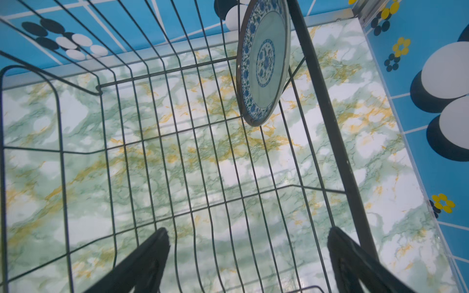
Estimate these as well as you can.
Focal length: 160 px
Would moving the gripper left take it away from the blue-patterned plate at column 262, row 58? Yes
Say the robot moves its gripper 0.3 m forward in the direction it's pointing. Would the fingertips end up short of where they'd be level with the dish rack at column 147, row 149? No
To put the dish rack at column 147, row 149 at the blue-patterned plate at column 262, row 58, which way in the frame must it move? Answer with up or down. up
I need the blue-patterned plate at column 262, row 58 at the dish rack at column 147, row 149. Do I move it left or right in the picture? left
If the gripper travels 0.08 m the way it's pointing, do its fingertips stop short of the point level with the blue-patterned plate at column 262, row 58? Yes
